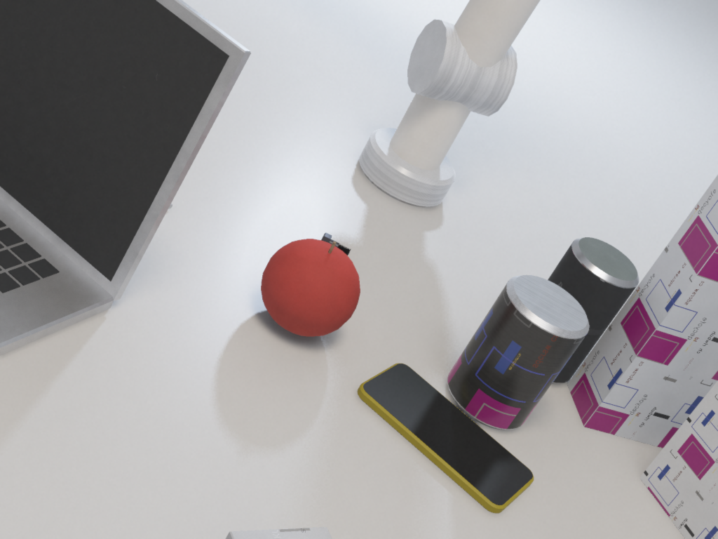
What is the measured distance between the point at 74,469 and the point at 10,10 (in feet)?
1.140

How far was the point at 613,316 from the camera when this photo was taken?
1012 millimetres

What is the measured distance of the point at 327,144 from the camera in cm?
122.7

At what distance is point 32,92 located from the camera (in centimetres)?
85.5

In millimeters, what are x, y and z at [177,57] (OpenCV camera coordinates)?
(-123, -144, 797)

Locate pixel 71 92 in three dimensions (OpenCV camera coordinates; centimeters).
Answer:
(-20.6, -12.7, 84.0)

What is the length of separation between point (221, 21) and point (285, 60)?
89 millimetres

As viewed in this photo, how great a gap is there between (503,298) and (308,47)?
0.600 meters

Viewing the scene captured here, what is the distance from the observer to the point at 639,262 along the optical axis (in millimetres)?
1341

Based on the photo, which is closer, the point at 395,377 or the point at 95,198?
the point at 95,198

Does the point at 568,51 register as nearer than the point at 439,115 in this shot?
No

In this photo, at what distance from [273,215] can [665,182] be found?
0.720 m

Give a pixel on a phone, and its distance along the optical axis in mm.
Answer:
[446,436], 901 mm

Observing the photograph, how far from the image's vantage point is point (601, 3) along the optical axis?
86.77 inches

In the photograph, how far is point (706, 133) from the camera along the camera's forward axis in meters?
1.845

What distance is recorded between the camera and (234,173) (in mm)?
1094

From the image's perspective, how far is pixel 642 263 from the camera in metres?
1.342
